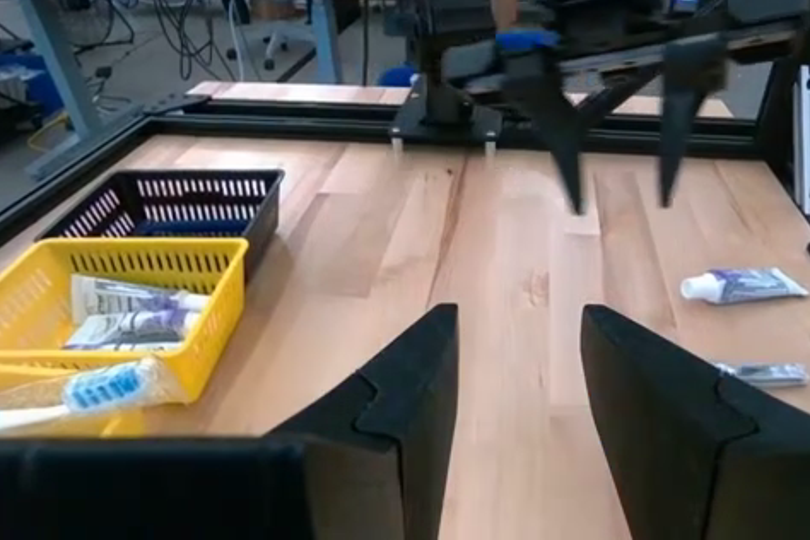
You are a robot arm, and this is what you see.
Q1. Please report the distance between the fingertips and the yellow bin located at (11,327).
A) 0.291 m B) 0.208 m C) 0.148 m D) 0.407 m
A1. D

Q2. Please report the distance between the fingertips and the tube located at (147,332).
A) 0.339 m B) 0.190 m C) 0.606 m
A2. A

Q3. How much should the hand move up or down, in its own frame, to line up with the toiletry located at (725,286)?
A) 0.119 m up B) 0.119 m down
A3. B

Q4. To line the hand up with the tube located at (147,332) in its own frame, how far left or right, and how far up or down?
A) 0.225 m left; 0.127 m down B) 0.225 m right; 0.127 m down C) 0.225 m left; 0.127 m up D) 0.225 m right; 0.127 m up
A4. A

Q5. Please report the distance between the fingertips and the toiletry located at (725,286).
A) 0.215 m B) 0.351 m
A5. B

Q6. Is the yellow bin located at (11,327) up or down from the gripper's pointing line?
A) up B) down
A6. B

